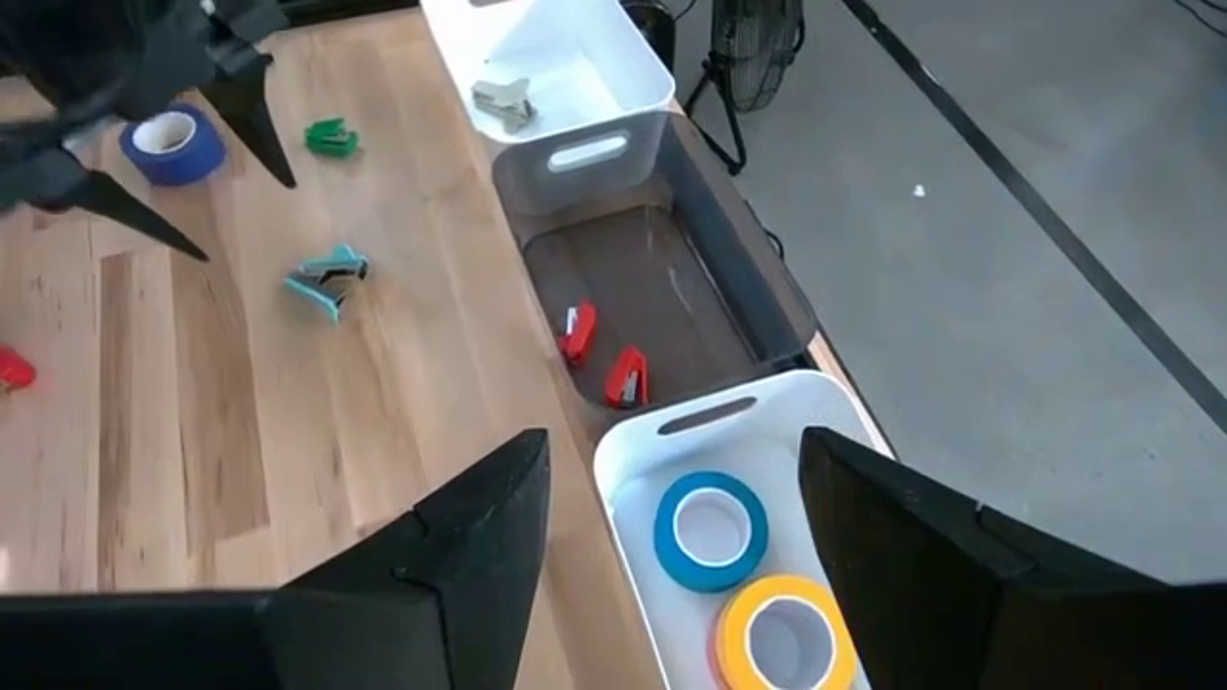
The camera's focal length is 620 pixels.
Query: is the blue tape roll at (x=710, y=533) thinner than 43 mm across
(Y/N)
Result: N
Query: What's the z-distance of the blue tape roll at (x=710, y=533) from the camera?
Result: Close to 34.1 cm.
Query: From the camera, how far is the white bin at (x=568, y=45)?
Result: Its depth is about 55.0 cm.
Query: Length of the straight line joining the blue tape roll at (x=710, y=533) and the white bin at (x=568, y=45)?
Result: It's about 43.9 cm.
